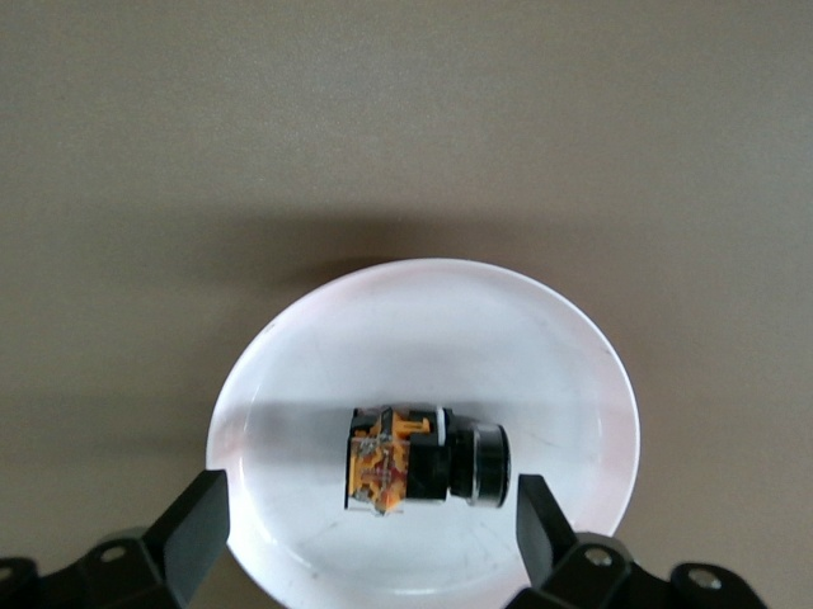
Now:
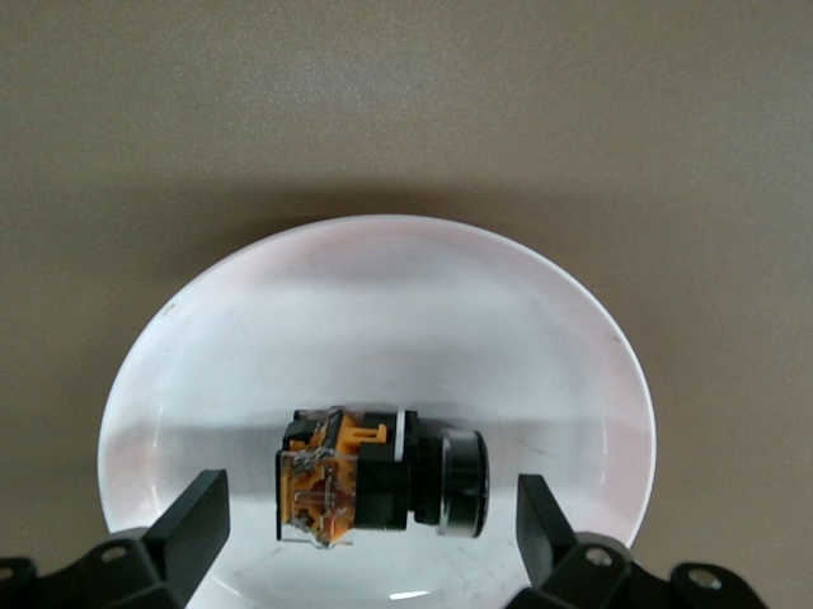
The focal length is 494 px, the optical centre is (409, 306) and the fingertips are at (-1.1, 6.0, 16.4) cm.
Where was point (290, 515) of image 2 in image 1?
[355, 488]
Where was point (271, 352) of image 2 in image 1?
[337, 360]
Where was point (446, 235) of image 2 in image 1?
[475, 272]
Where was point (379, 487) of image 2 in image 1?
[425, 466]
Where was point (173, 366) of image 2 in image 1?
[264, 371]
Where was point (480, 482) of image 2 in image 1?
[504, 464]
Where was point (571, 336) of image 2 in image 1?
[572, 350]
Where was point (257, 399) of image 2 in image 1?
[325, 397]
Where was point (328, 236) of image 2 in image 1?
[386, 274]
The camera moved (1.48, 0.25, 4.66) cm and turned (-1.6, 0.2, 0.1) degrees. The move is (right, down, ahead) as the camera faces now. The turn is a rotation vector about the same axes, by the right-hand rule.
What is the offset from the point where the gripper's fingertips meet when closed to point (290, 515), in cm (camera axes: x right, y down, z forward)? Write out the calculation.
In image 1: (355, 488)
Lens distortion: small
Without the rotation = (355, 488) rotated by (1.6, -0.2, -0.1) degrees = (354, 473)
Disparity in x = 354 − 290 = 64 px
Pixels from centre = 354 − 409 = -55 px
Depth = (focal length × move right − pixels from centre × move ahead) ÷ disparity = (494 × 1.48 − (-55) × 4.66) ÷ 64 = (731.12 − (-256.3)) ÷ 64 = 987.42 ÷ 64 = 15.4 cm
Right of the camera = (x − centre x) × depth ÷ focal length = (290 − 409) × 15.4 ÷ 494 = -3.7 cm
Down from the camera = (y − centre y) × depth ÷ focal length = (515 − 306) × 15.4 ÷ 494 = 6.5 cm
Offset = (right, down, depth) − fingertips = (-3.7, 6.5, 15.4) − (-1.1, 6.0, 16.4) = (-2.6, 0.5, -1.0) cm
Would closing now pinch that exact spot? maybe
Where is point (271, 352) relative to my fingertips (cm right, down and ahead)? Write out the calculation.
In image 1: (337, 360)
Lens distortion: small
Without the rotation = (337, 360) rotated by (1.6, -0.2, -0.1) degrees = (336, 346)
Disparity in x = 336 − 271 = 65 px
Pixels from centre = 336 − 409 = -73 px
Depth = (focal length × move right − pixels from centre × move ahead) ÷ disparity = (494 × 1.48 − (-73) × 4.66) ÷ 65 = (731.12 − (-340.18)) ÷ 65 = 1071.3 ÷ 65 = 16.5 cm
Right of the camera = (x − centre x) × depth ÷ focal length = (271 − 409) × 16.5 ÷ 494 = -4.6 cm
Down from the camera = (y − centre y) × depth ÷ focal length = (352 − 306) × 16.5 ÷ 494 = 1.5 cm
Offset = (right, down, depth) − fingertips = (-4.6, 1.5, 16.5) − (-1.1, 6.0, 16.4) = (-3.5, -4.5, 0.1) cm
Would closing now pinch that exact spot? no
